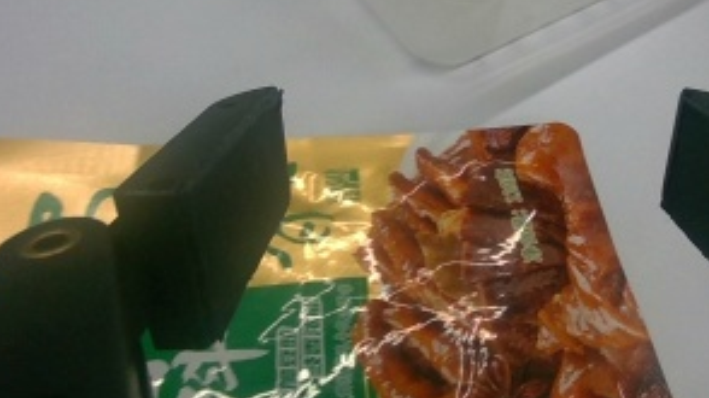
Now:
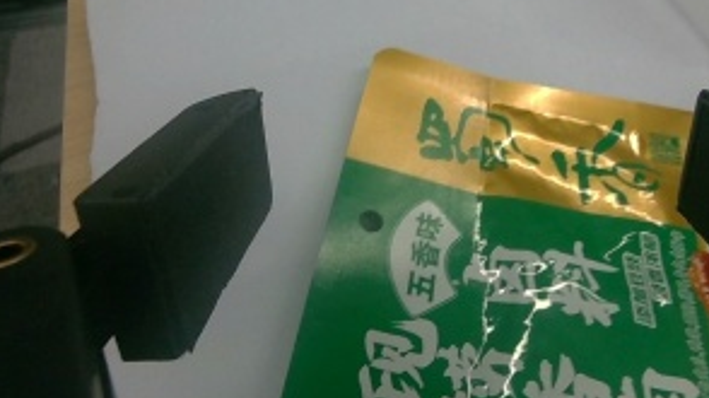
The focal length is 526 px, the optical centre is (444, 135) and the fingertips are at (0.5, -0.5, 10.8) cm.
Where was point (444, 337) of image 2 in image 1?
out of view
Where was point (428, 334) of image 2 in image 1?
out of view
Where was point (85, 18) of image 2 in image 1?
out of view
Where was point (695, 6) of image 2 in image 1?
[383, 12]
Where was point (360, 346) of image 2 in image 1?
out of view
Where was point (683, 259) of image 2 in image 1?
[349, 316]
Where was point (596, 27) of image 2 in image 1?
[281, 54]
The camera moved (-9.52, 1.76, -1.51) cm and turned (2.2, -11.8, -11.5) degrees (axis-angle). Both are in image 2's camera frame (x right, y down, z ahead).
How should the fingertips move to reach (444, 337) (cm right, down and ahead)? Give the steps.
Match in image 1: out of view, so can't triangulate
Estimated depth ≈ 16.1 cm
Right of the camera = (x - centre x) * depth / focal length = (444 - 444) * 16.1 / 526 = 0.0 cm
Down from the camera = (y - centre y) * depth / focal length = (337 - 135) * 16.1 / 526 = 6.2 cm
Offset = (right, down, depth) - fingertips = (0.0, 6.2, 16.1) - (0.5, -0.5, 10.8) = (-0.5, 6.7, 5.3) cm
Between the fingers? no
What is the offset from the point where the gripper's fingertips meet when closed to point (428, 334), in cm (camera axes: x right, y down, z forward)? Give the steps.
Match in image 1: out of view, so can't triangulate
Estimated depth ≈ 16.1 cm
Right of the camera = (x - centre x) * depth / focal length = (428 - 444) * 16.1 / 526 = -0.5 cm
Down from the camera = (y - centre y) * depth / focal length = (334 - 135) * 16.1 / 526 = 6.1 cm
Offset = (right, down, depth) - fingertips = (-0.5, 6.1, 16.1) - (0.5, -0.5, 10.8) = (-1.0, 6.6, 5.3) cm
Between the fingers? no
